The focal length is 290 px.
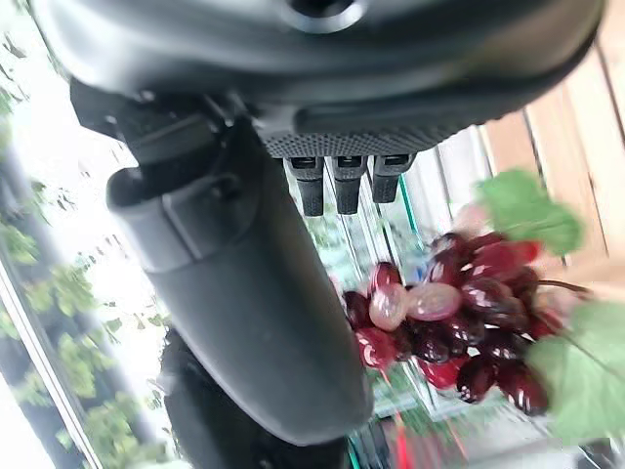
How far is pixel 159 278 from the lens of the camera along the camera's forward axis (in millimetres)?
69

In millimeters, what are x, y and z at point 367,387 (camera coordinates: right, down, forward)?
(18, 47, 96)

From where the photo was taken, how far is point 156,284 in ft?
0.234

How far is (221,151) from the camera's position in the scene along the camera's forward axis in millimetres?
59

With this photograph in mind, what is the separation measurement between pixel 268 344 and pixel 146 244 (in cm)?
3.6

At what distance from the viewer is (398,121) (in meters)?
0.068

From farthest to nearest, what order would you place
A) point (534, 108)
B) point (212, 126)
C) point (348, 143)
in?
point (534, 108)
point (348, 143)
point (212, 126)

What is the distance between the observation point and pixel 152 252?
0.212 feet

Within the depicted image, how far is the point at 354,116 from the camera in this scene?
64mm

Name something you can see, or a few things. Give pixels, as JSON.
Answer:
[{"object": "grapes", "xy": [459, 323]}]

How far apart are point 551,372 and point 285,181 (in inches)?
8.54

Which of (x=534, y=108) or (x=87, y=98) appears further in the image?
(x=534, y=108)

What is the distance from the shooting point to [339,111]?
0.203 ft

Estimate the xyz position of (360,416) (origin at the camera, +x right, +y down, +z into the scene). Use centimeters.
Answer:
(1.6, 5.5, 9.3)

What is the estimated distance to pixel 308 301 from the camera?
77mm

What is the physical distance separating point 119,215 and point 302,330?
51mm

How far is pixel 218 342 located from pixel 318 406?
0.126 feet
